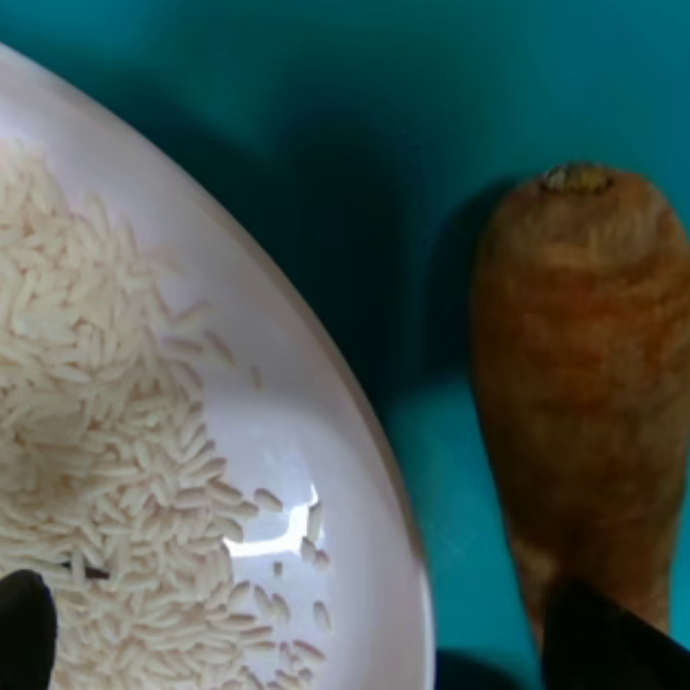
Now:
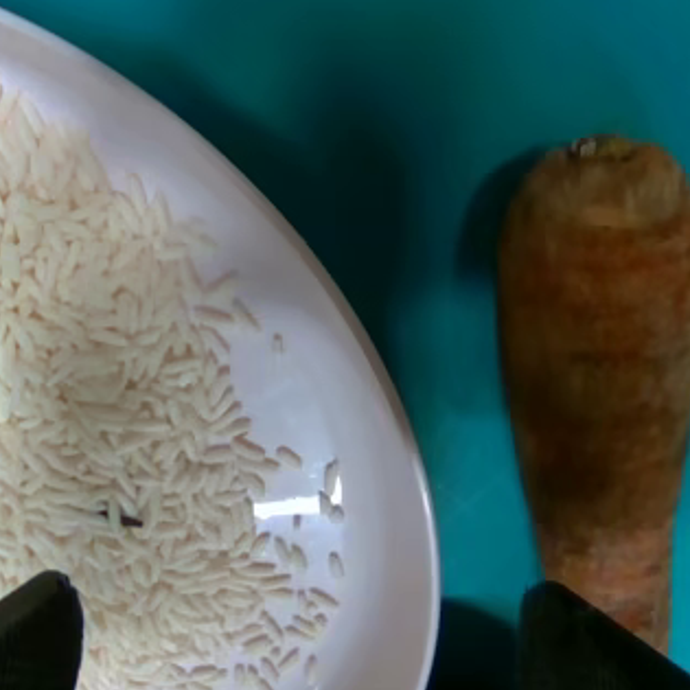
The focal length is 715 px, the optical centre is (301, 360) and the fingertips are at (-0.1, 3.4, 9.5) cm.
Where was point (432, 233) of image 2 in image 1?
[419, 258]
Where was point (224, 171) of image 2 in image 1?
[192, 194]
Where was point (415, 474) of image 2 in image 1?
[403, 521]
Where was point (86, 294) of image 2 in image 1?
[43, 327]
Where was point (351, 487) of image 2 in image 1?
[336, 533]
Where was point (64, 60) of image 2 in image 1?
[17, 73]
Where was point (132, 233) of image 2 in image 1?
[93, 260]
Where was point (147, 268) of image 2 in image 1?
[110, 298]
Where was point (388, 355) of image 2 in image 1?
[374, 394]
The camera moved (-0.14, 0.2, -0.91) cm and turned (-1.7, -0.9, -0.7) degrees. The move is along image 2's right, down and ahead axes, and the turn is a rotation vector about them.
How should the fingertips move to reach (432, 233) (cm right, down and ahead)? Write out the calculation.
In image 1: (419, 258)
Lens distortion: small
With the camera's turn undone = (419, 258) rotated by (1.7, 0.9, 0.7) degrees = (433, 237)
Shift in y = 237 − 233 = 4 px, too small to triangulate
Depth ≈ 10.7 cm
Right of the camera = (x − centre x) × depth / focal length = (432 − 301) × 10.7 / 715 = 2.0 cm
Down from the camera = (y − centre y) × depth / focal length = (233 − 360) × 10.7 / 715 = -1.9 cm
Offset = (right, down, depth) − fingertips = (2.0, -1.9, 10.7) − (-0.1, 3.4, 9.5) = (2.1, -5.3, 1.2) cm
Between the fingers? no
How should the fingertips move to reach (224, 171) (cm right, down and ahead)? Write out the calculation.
In image 1: (192, 194)
Lens distortion: small
With the camera's turn undone = (192, 194) rotated by (1.7, 0.9, 0.7) degrees = (205, 171)
Shift in x = 205 − 224 = -19 px
Pixels from centre = 205 − 301 = -96 px
Depth = (focal length × move right − pixels from centre × move ahead) / shift = (715 × (-0.14) − (-96) × (-0.91)) / (-19) = (-100.1 − 87.36) / (-19) = -187.46 / (-19) = 9.9 cm
Right of the camera = (x − centre x) × depth / focal length = (224 − 301) × 9.9 / 715 = -1.1 cm
Down from the camera = (y − centre y) × depth / focal length = (171 − 360) × 9.9 / 715 = -2.6 cm
Offset = (right, down, depth) − fingertips = (-1.1, -2.6, 9.9) − (-0.1, 3.4, 9.5) = (-1.0, -6.0, 0.4) cm
Between the fingers? no
